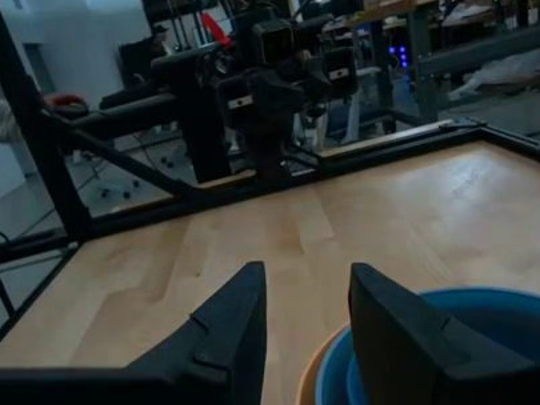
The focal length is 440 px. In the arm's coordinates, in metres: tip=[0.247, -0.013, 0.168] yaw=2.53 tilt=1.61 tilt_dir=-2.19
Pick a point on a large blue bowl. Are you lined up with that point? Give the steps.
Large blue bowl: at (534, 324)
Where the gripper would land if it went straight down: below the image
Error right in the image: about 0.117 m
Error up in the image: about 0.110 m
Image right, in the arm's axes = (cos(yaw), sin(yaw)) = (cos(2.53), sin(2.53)) = (-0.819, 0.574)
Image up, in the arm's axes = (-sin(yaw), cos(yaw)) = (-0.574, -0.819)
Move = error right * image right + error up * image up = 0.117 * (-0.819, 0.574) + 0.110 * (-0.574, -0.819) = (-0.159, -0.023) m
New position = tip + move = (0.247, -0.013) + (-0.159, -0.023) = (0.088, -0.036) m
Distance to move = sqrt((-0.159)^2 + (-0.023)^2) = 0.161 m
Lined up (within 0.02 m)? 0.161 >= 0.02, so no
